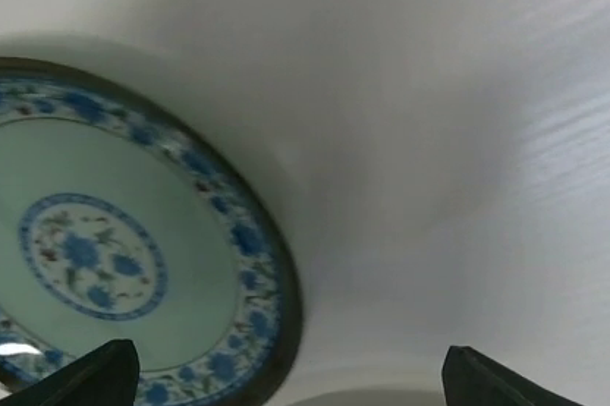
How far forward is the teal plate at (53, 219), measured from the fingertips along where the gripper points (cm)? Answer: 5.8 centimeters
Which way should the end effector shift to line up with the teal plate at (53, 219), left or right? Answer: left
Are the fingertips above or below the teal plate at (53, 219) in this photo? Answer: below
